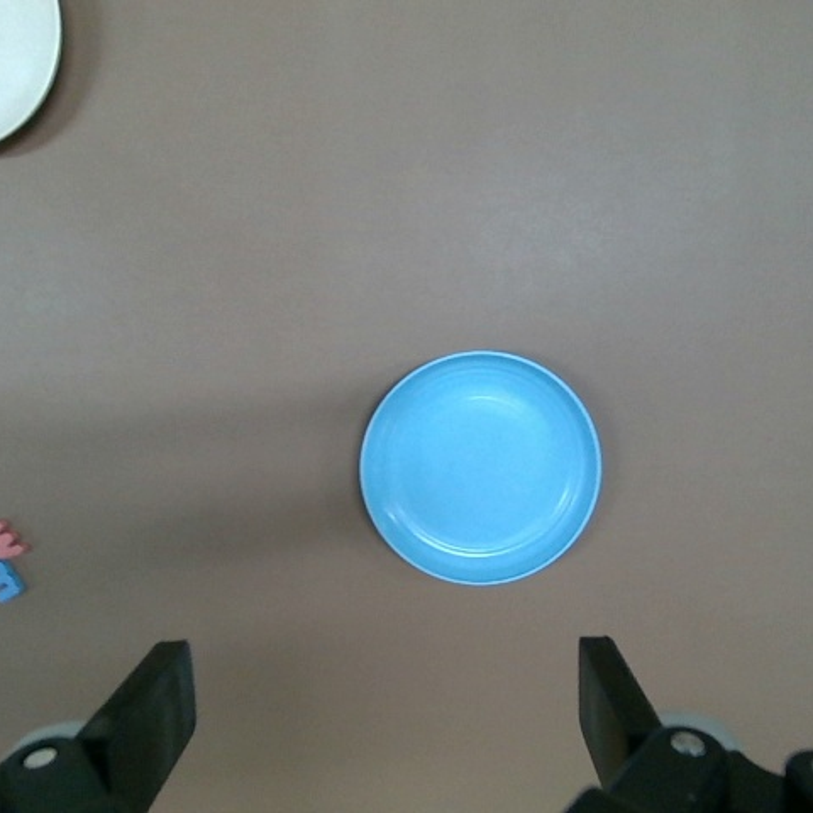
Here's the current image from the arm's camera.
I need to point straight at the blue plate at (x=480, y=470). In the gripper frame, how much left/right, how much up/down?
right by 5.7 cm and down by 3.8 cm
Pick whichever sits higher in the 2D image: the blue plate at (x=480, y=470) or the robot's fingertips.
the blue plate at (x=480, y=470)
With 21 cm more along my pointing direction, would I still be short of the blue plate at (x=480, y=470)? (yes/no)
yes
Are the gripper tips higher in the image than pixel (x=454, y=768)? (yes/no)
yes
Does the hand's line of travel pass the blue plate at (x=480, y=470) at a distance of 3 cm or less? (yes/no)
no
